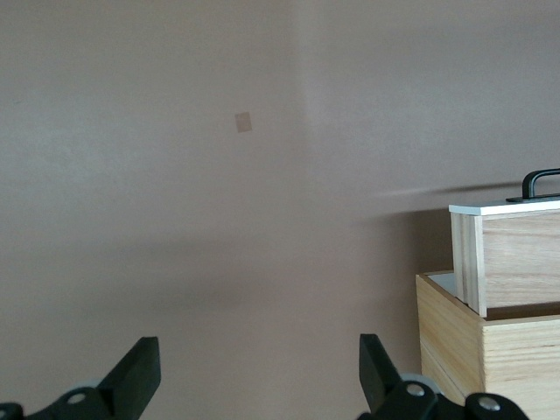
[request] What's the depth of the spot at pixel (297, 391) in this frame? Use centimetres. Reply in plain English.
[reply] About 61.3 cm.
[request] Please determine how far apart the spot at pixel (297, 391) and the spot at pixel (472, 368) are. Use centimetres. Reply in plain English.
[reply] I'd say 32.0 cm.
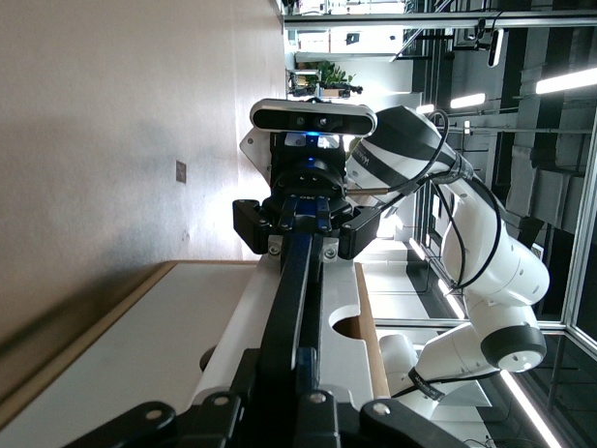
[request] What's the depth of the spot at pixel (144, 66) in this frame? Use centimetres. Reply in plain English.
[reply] About 35.7 cm.
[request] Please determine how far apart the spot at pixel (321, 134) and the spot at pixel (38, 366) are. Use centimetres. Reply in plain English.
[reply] I'd say 25.2 cm.
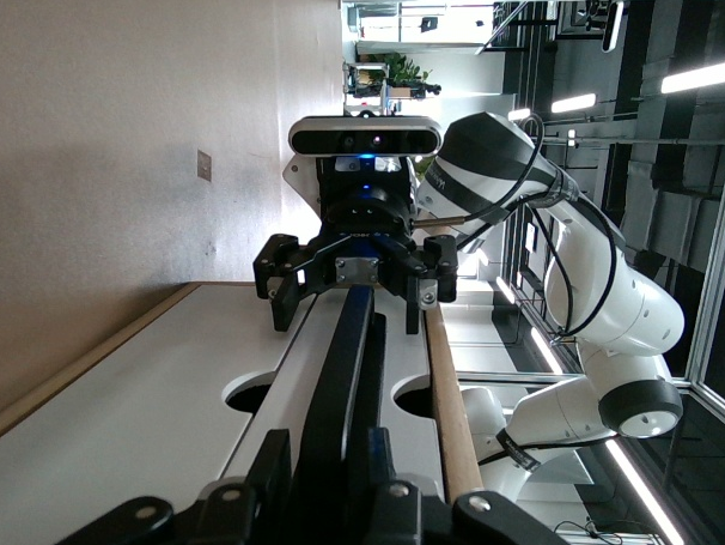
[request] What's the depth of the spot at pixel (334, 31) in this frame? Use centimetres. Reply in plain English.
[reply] About 125.2 cm.
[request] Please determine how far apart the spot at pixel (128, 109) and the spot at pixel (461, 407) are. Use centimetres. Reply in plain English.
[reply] I'd say 27.5 cm.
